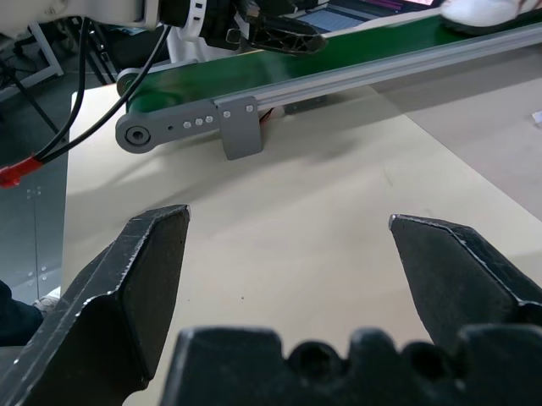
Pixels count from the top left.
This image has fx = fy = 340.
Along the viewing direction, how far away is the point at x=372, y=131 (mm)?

About 360 mm

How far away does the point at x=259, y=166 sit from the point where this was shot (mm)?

About 336 mm

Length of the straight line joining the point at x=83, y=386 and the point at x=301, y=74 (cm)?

About 31.4 cm

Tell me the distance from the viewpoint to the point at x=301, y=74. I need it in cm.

About 32.0 cm

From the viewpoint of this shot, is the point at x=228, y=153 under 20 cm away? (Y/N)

N

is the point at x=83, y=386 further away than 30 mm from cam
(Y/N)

Y

